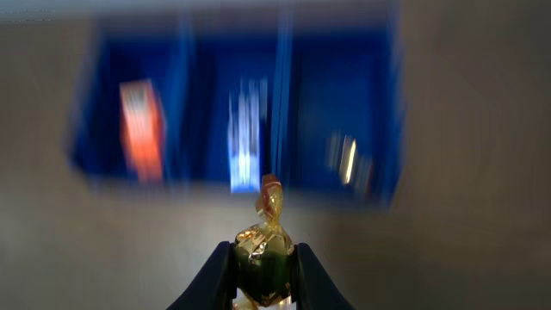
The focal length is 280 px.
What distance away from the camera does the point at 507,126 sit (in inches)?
11.20

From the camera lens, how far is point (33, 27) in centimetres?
38.5

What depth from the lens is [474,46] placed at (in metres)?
0.309

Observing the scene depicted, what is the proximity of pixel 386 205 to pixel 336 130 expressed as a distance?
0.298 feet

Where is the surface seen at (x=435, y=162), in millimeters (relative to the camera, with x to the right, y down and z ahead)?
(163, 5, 283)

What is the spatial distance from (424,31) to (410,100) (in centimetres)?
8.9

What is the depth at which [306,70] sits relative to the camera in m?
0.318

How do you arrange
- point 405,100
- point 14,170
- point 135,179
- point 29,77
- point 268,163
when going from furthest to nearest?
point 29,77
point 14,170
point 405,100
point 135,179
point 268,163

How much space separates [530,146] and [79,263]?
47.6 cm

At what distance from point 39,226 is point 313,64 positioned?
356 mm

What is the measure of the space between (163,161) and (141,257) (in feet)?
0.340

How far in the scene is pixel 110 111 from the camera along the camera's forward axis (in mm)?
301

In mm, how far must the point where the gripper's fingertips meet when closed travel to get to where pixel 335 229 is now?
191

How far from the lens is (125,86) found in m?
0.321

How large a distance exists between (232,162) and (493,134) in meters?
0.264

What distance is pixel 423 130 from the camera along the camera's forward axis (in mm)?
292

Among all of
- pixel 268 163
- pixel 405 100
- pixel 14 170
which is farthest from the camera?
pixel 14 170

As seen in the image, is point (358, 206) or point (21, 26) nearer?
point (358, 206)

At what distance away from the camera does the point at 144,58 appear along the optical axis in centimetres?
33.2

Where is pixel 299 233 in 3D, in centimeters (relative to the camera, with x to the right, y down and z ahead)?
(2.5, 7.5, 27.9)

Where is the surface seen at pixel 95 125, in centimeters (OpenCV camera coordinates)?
(-18.0, -3.3, 28.4)

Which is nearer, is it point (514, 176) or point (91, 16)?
point (514, 176)

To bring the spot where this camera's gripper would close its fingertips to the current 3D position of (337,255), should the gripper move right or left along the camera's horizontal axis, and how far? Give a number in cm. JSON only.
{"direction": "right", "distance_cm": 6.1}

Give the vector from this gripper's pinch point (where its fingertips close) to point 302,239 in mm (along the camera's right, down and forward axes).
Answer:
(28, 50, 178)

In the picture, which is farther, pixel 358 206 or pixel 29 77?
pixel 29 77

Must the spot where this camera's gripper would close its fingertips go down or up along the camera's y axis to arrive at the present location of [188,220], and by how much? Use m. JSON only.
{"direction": "down", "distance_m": 0.035}

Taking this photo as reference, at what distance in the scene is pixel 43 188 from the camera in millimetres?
322
